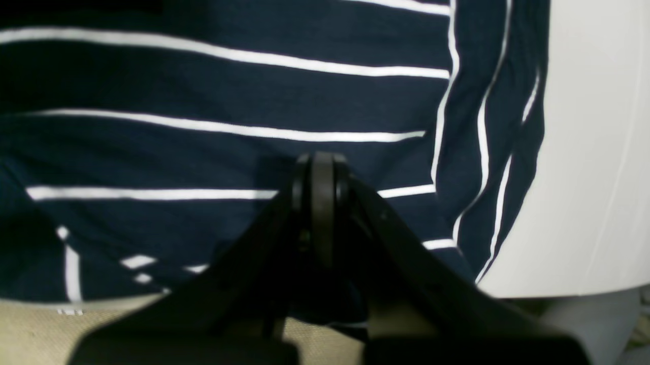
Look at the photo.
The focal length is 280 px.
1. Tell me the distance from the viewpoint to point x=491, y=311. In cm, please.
approx. 5.2 centimeters
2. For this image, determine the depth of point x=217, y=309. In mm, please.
approx. 51 millimeters
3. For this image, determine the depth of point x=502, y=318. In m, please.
approx. 0.051 meters
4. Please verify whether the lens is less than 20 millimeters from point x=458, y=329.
no
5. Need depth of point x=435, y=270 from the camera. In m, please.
approx. 0.062 meters
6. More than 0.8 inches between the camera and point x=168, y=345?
yes
